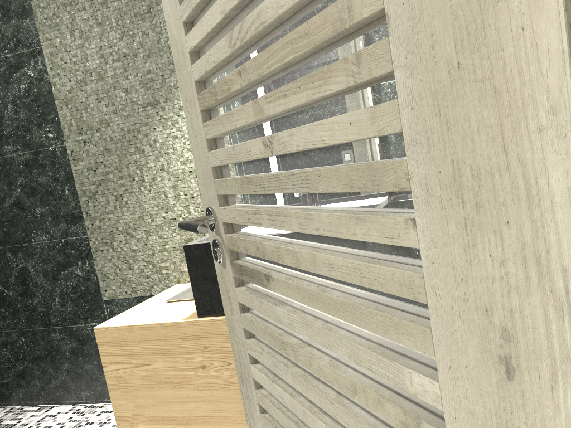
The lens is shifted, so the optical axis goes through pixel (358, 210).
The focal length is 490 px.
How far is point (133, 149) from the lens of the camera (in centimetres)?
274

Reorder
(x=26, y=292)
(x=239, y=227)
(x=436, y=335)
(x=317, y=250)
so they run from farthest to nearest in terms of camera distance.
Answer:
(x=26, y=292)
(x=239, y=227)
(x=317, y=250)
(x=436, y=335)

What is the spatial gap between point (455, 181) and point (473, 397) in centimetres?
23

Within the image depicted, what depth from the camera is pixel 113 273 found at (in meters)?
2.91

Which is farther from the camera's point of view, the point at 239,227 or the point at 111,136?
the point at 111,136

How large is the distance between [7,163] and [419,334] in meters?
3.28

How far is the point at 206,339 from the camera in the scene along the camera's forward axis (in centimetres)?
208

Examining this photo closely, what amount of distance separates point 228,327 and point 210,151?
477 mm

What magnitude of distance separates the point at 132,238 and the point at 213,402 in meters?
1.20

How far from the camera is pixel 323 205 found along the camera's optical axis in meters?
0.76

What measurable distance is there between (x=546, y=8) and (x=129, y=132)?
2.78 m

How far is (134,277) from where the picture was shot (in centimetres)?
288

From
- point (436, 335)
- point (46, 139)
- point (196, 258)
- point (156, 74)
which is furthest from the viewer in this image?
point (46, 139)

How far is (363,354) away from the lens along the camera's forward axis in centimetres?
70

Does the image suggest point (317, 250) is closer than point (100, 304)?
Yes

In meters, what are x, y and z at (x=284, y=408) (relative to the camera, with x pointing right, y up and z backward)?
(-0.17, -0.44, -1.09)

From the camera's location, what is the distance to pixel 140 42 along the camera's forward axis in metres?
2.63

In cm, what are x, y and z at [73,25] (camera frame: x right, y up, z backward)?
(-158, 103, -271)

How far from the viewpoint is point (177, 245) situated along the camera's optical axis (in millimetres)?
2778

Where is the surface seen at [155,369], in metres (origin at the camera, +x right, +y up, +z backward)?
(-0.90, -0.71, -2.16)

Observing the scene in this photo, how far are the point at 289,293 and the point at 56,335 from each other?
2910 millimetres

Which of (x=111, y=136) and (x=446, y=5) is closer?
(x=446, y=5)

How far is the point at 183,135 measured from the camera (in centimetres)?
266
